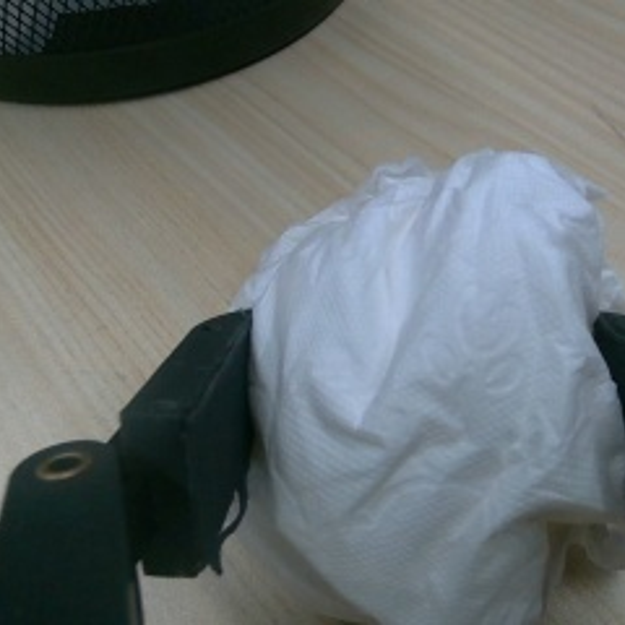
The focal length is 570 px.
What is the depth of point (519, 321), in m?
0.070
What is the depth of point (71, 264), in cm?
14.4
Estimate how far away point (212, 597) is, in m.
0.106
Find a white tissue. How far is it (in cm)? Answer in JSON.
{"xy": [438, 407], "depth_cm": 6.9}
